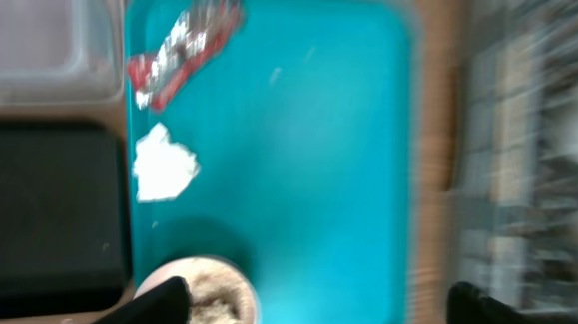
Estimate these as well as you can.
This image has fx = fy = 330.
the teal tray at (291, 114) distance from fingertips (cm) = 28.0
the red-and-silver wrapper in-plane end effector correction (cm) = left by 14.6, up by 3.2
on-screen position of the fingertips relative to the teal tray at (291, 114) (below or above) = below
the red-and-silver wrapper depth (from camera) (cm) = 29.6
